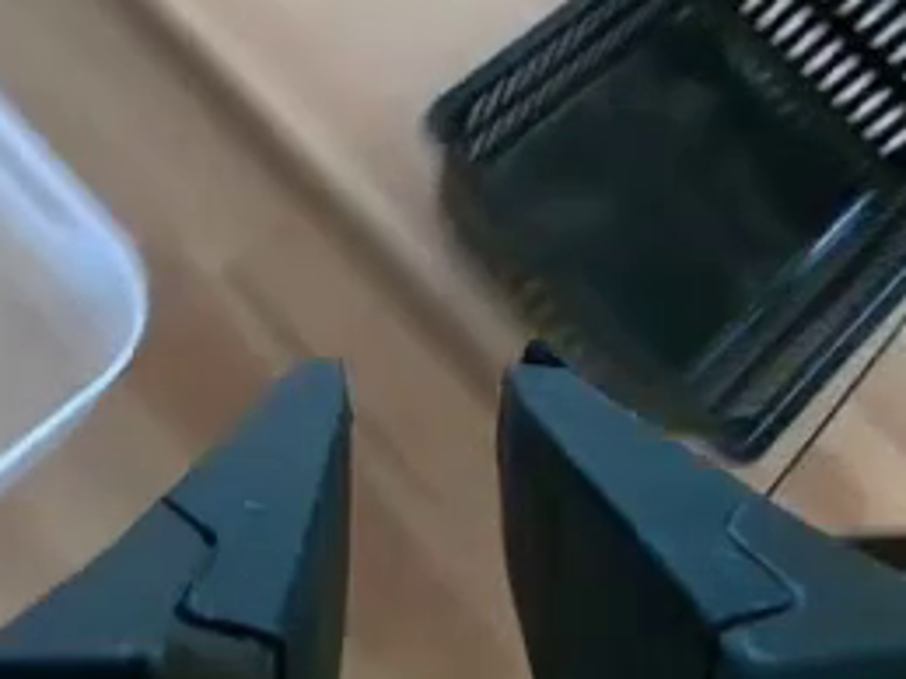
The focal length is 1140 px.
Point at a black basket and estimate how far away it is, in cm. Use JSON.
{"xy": [739, 145], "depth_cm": 36.1}
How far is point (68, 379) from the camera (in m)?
0.33
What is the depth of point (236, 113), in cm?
37.6
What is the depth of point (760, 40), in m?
0.37
